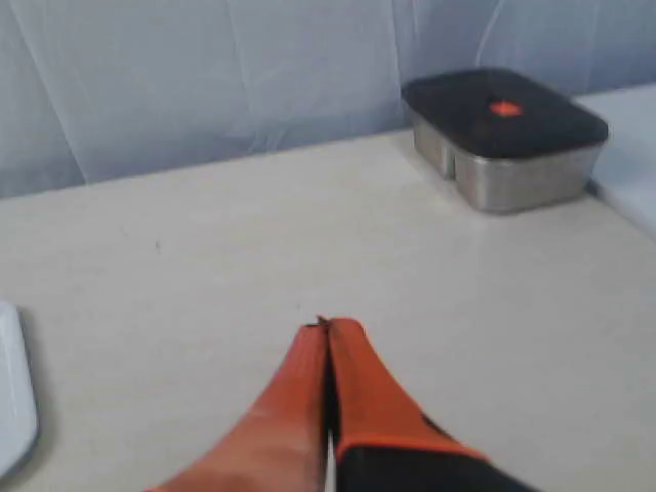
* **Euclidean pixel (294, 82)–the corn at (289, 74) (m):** not in this picture
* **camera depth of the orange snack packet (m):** not in frame
* **pixel (568, 145) to pixel (536, 359) dist (m):** 0.232
* **the black lid depth (from camera) (m):** 0.523
* **pixel (444, 441)/pixel (175, 191) farther from lens:** pixel (175, 191)
